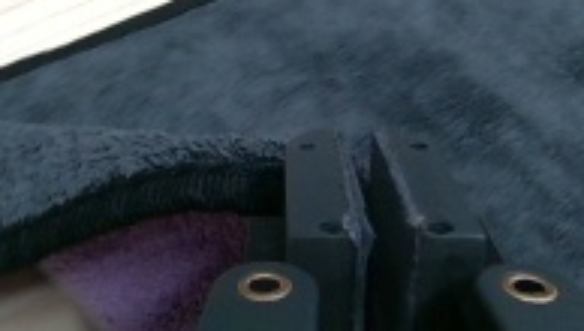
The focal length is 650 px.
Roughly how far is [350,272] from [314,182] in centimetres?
1.7

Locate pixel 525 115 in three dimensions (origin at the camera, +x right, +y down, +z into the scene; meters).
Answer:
(0.089, -0.019, 0.248)

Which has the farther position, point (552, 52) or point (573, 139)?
point (552, 52)

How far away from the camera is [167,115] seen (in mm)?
215

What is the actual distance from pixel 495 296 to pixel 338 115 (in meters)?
0.160

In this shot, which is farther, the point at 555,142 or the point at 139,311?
the point at 555,142

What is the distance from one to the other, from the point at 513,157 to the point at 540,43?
75 millimetres

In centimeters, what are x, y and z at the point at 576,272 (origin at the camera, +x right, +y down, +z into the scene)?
(8.9, 3.3, 20.5)

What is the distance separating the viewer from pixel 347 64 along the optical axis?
245mm

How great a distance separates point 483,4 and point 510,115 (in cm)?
7.0

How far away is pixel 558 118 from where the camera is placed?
25.1 cm

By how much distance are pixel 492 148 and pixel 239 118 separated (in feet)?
0.298

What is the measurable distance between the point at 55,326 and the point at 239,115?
0.289 feet

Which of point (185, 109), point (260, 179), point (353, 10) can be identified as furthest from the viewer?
point (353, 10)

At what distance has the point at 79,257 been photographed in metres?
0.166

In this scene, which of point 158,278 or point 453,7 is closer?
point 158,278

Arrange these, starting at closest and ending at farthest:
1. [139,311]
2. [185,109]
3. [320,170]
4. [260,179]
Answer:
[320,170]
[260,179]
[139,311]
[185,109]

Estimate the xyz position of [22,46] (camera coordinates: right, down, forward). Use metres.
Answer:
(-0.094, -0.042, 0.225)

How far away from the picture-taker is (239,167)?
137 millimetres

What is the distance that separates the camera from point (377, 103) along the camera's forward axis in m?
0.235

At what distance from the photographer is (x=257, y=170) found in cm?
13.6

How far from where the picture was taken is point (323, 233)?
3.22 inches

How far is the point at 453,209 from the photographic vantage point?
0.280 feet
